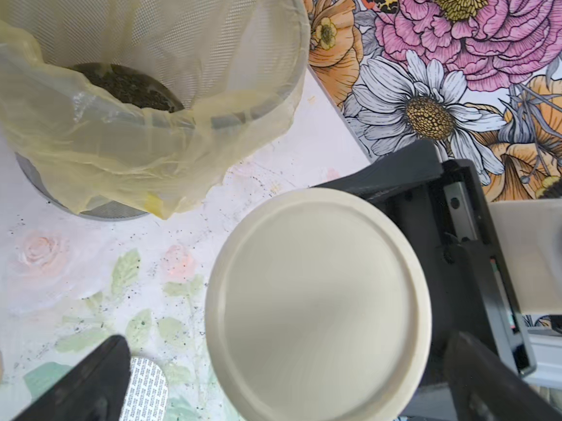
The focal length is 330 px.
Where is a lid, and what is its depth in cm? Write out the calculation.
Pixel: (317, 299)
Endpoints: (206, 319), (430, 319)
Size in the image = 430 − 206 = 224 px
Actual size ≈ 7.4 cm
Distance from the camera = focal length × actual size ÷ size in the image = 330 × 7.4 ÷ 224 = 10.9 cm
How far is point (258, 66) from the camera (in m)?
0.34
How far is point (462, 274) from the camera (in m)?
0.16
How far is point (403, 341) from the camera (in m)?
0.11
